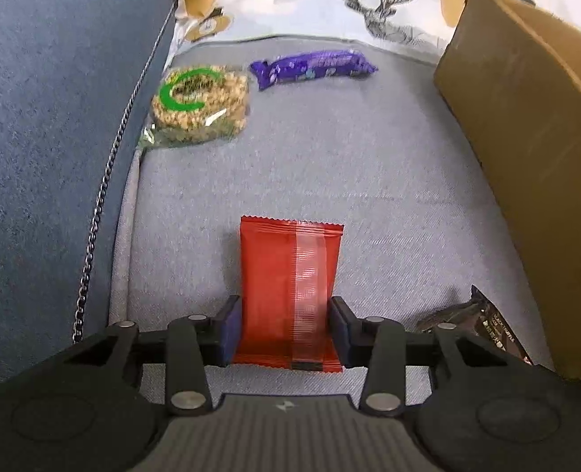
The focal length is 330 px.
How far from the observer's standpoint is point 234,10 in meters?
0.343

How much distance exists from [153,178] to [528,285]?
0.986 ft

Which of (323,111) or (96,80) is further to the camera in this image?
(323,111)

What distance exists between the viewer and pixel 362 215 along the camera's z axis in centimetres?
22.4

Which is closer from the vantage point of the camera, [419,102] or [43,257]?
[43,257]

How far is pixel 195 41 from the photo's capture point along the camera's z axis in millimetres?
326

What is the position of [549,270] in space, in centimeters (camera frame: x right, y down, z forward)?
(19.1, 2.8, 18.9)

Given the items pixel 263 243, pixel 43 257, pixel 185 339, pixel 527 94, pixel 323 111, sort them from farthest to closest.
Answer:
pixel 323 111 > pixel 527 94 > pixel 263 243 > pixel 43 257 > pixel 185 339

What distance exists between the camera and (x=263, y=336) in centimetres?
14.9

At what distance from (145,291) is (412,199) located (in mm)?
196

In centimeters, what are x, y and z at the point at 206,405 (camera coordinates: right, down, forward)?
(-1.7, 3.4, 5.9)

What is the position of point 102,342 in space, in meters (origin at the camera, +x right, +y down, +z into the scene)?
(-0.053, 0.031, 0.079)

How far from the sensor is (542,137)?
182 millimetres

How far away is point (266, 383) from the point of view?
168 millimetres

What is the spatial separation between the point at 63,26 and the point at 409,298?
0.263m

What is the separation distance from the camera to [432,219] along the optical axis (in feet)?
0.748

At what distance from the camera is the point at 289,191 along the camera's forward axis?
23.0 cm

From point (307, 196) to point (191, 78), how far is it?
0.146 m

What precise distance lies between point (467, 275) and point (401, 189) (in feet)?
0.265

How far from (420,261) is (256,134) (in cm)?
15.7

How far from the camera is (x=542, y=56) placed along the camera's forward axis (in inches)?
6.32

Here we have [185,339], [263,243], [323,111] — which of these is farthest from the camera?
[323,111]

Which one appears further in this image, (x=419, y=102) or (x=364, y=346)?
(x=419, y=102)
